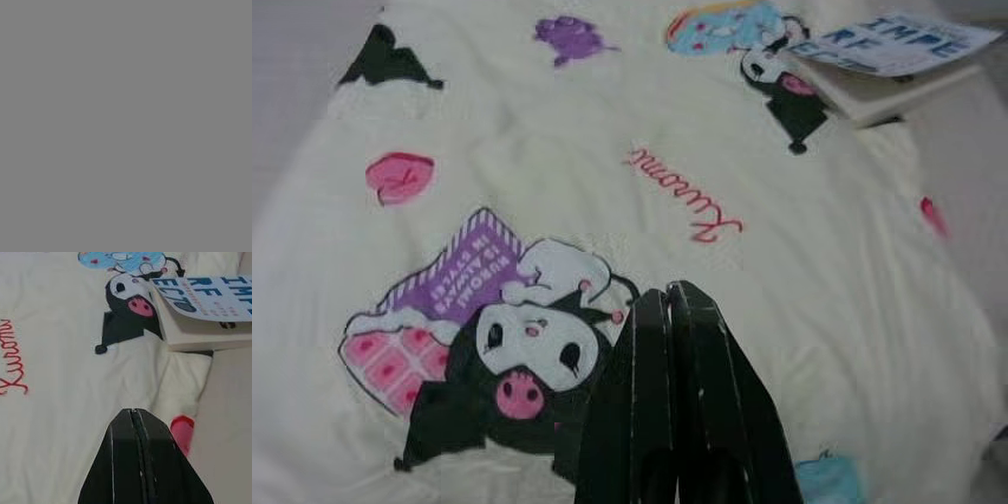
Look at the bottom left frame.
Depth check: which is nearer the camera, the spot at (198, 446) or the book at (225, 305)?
spot at (198, 446)

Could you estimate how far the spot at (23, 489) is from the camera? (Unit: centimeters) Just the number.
36.9

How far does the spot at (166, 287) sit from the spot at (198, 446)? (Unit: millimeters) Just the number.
251

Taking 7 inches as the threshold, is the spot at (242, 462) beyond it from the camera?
Yes

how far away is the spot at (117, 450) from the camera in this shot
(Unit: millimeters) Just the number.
82

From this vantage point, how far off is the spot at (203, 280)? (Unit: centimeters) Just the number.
58.4

